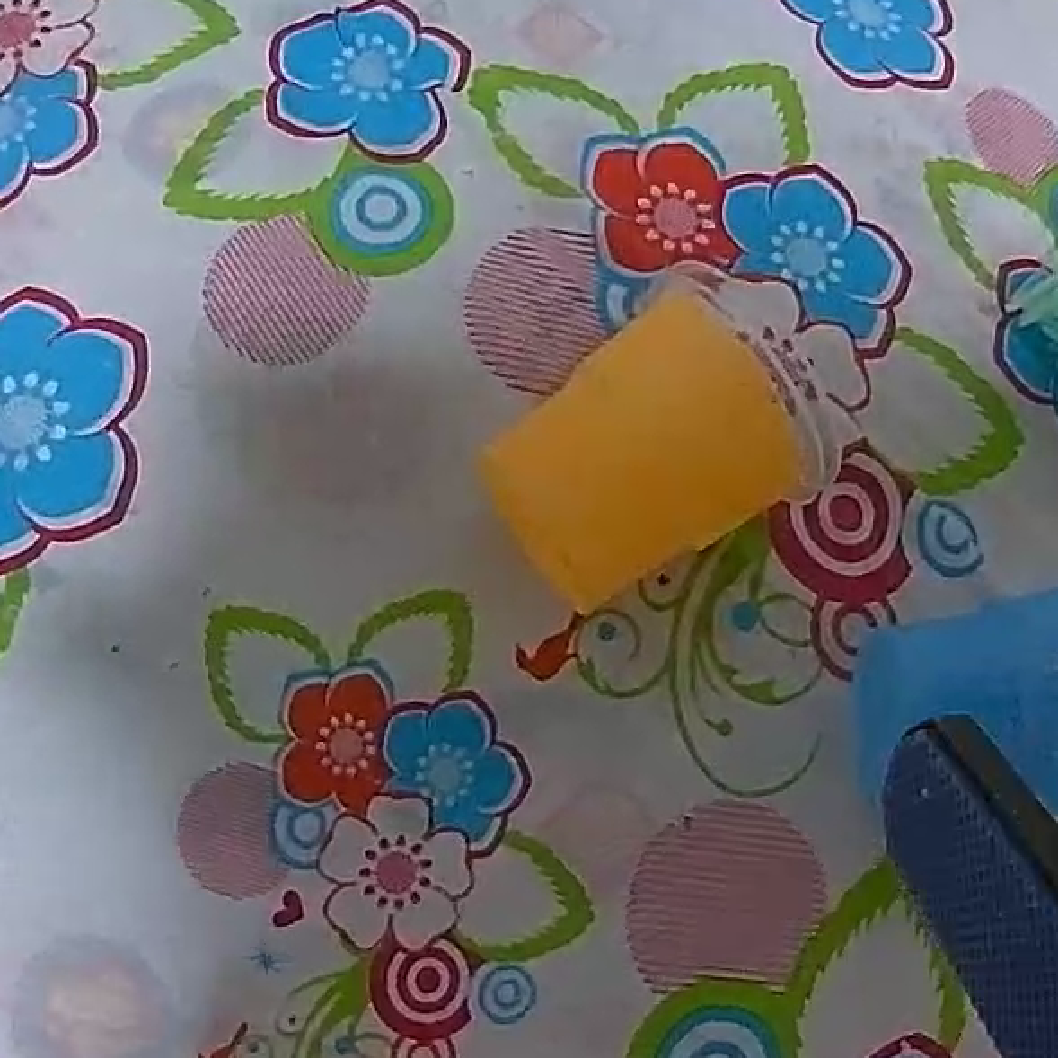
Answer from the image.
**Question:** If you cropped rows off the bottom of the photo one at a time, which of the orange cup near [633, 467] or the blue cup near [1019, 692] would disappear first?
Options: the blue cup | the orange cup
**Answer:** the blue cup

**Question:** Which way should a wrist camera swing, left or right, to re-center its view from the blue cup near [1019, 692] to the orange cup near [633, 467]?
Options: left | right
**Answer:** left

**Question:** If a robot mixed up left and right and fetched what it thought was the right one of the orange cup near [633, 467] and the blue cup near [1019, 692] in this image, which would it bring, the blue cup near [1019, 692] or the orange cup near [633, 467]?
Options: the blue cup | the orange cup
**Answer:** the orange cup

